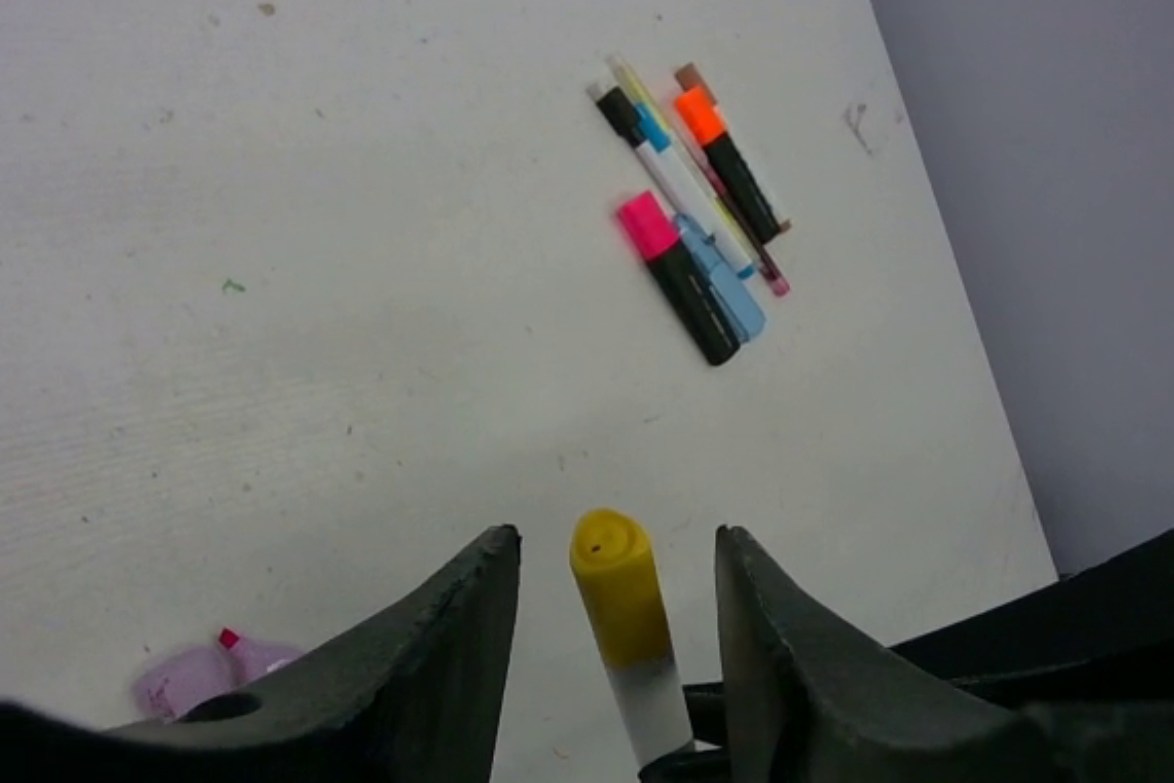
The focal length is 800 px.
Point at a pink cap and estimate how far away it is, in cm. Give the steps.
Location: (648, 227)
Edges: (630, 200), (665, 253)
Span in pixels = sqrt((665 - 630)^2 + (253 - 200)^2) = 64 px
Actual span ≈ 3.4 cm
Distance from the camera = focal length * actual span / span in pixels = 800 * 3.4 / 64 = 42.5 cm
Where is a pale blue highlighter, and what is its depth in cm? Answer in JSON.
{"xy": [724, 288], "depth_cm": 46.9}
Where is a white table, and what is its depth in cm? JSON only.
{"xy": [309, 216], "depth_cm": 32.6}
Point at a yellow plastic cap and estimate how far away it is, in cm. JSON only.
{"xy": [617, 582], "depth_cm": 12.8}
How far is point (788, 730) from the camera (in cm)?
7.3
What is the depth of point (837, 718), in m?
0.07
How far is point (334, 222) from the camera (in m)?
0.33
